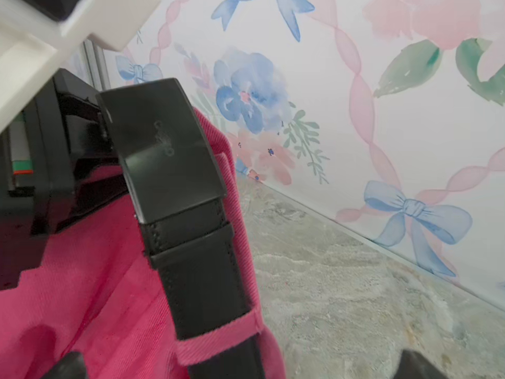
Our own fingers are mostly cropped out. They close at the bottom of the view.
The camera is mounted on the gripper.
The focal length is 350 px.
The side offset from the fingertips to the belt at (202, 267) works out to 2.1 centimeters to the left.
From the end effector fingertips to the buckle at (162, 143) it is 9.5 centimeters.
To be level with the belt at (202, 267), the gripper must still advance 5.7 centimeters.
